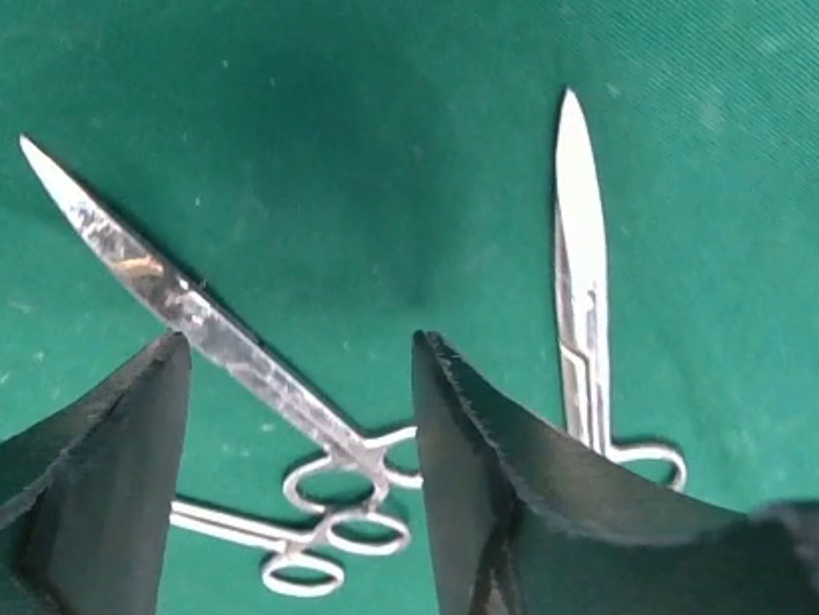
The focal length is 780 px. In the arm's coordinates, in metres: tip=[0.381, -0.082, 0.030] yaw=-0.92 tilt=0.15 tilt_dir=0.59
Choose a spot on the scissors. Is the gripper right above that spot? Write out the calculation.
Scissors: pixel (172, 296)
Going straight down, the gripper lands at: (302, 296)
Gap right in the picture ≈ -0.026 m
Gap up in the picture ≈ 0.001 m
Picture right, in the arm's axes = (cos(yaw), sin(yaw)) = (cos(-0.92), sin(-0.92)) = (0.606, -0.796)
Picture up, in the arm's axes = (-sin(yaw), cos(yaw)) = (0.796, 0.606)
Move = gap right × picture right + gap up × picture up = -0.026 × (0.606, -0.796) + 0.001 × (0.796, 0.606) = (-0.015, 0.021) m
Target = tip + move = (0.381, -0.082) + (-0.015, 0.021) = (0.366, -0.061) m
Distance to move = √((-0.015)² + 0.021²) = 0.026 m
Lined up (within 0.02 m)? 0.026 ≥ 0.02, so no
